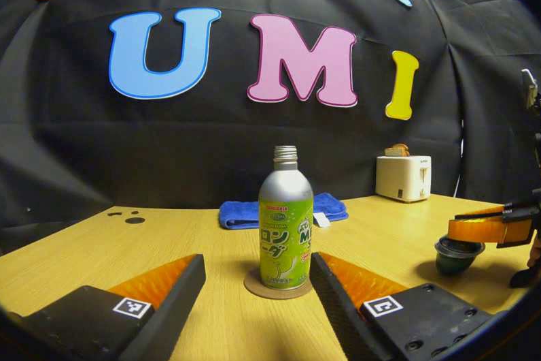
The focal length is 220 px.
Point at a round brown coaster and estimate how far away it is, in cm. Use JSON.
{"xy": [281, 293], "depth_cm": 22.0}
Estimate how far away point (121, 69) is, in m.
0.532
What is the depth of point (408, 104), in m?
0.760
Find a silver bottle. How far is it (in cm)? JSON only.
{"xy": [285, 227], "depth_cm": 22.2}
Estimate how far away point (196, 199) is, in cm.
65.8
